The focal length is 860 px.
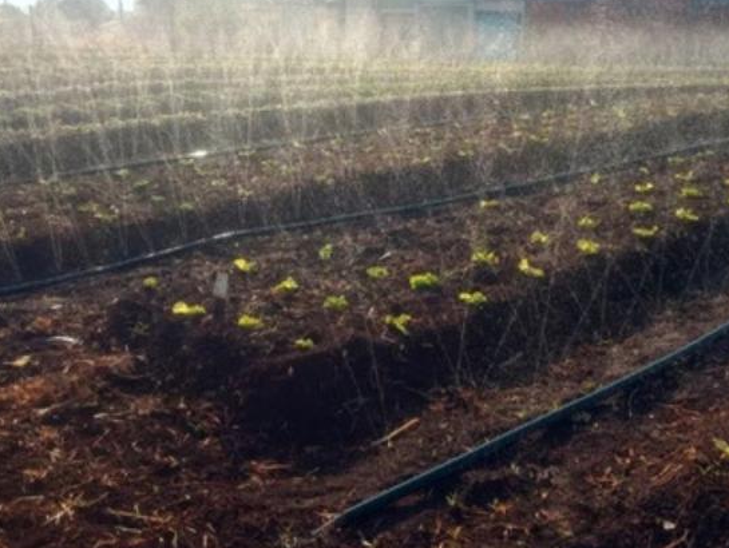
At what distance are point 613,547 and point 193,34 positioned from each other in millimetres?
28761

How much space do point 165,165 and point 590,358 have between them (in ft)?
18.1

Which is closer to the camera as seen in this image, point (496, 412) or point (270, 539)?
point (270, 539)

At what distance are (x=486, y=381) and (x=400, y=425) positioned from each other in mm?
656

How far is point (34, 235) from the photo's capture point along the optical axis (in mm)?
6906

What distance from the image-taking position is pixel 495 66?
2191cm

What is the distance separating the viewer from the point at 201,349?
5.04m

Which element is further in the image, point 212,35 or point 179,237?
point 212,35

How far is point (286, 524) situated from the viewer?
12.1ft

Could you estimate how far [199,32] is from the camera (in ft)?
97.0

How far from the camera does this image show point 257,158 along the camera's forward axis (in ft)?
30.4

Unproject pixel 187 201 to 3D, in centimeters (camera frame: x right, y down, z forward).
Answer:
(-156, -65, 771)

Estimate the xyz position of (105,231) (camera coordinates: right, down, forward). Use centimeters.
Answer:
(-209, -34, 708)

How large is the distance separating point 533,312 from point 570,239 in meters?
1.22

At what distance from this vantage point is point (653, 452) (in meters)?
3.85

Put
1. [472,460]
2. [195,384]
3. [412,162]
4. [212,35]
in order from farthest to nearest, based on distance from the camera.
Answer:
1. [212,35]
2. [412,162]
3. [195,384]
4. [472,460]

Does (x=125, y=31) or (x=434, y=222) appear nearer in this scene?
(x=434, y=222)

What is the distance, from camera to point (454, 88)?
49.4 ft

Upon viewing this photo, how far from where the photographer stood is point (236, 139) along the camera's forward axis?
35.2ft

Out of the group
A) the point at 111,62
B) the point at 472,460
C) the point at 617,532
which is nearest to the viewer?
the point at 617,532

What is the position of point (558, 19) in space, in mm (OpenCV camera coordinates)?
(6468, -8505, 28175)

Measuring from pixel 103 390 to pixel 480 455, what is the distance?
2105 mm

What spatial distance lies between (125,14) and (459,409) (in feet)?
159
